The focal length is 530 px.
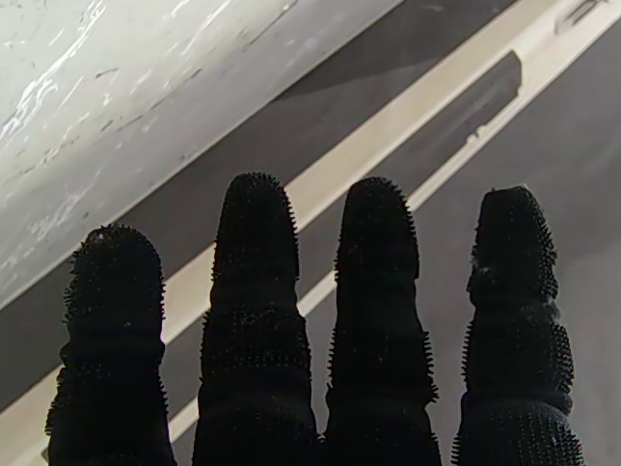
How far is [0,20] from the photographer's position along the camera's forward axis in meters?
0.186

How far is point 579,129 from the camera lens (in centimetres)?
59.5

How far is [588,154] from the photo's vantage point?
591mm

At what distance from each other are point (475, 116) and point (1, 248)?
1.482 ft

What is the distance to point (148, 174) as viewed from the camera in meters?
0.427

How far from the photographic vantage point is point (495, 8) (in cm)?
60.2

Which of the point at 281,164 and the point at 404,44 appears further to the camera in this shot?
the point at 404,44

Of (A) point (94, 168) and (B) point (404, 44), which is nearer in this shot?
(A) point (94, 168)

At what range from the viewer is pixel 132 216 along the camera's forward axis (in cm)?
45.5

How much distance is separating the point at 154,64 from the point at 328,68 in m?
0.274

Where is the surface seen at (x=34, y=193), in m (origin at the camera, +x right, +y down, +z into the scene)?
(-0.150, -0.022, 0.310)

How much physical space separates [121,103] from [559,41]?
55.1 centimetres

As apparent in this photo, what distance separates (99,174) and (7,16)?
0.173 meters

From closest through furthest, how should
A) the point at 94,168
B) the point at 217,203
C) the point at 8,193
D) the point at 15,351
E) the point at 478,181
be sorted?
the point at 8,193, the point at 94,168, the point at 15,351, the point at 217,203, the point at 478,181

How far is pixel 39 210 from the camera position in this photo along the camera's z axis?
333 mm

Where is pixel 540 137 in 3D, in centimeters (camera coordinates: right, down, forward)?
(26.7, -11.1, 58.0)

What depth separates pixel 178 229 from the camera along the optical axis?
46.3cm

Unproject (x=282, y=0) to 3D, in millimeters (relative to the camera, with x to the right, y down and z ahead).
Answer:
(-17, -149, 335)

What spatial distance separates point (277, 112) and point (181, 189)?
0.380ft

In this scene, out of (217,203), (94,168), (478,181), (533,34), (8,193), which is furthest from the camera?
(533,34)

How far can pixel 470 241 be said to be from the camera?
20.91 inches

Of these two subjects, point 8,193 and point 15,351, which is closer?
point 8,193

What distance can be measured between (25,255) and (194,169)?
150mm
